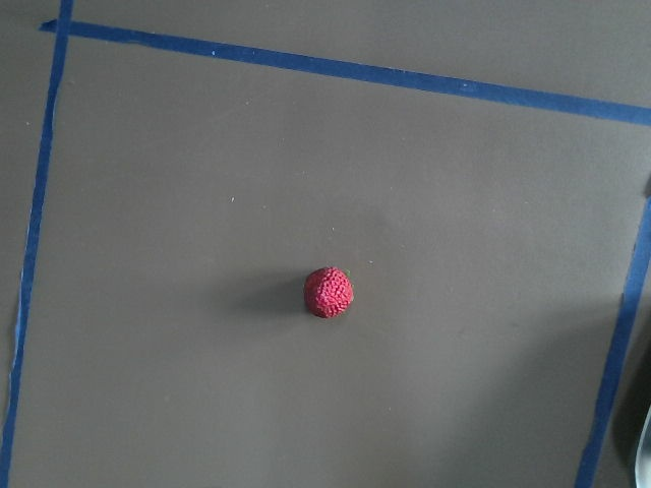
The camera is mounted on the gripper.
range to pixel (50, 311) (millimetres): 339
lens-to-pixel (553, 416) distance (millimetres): 290
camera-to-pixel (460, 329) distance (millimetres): 296
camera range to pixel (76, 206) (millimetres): 330
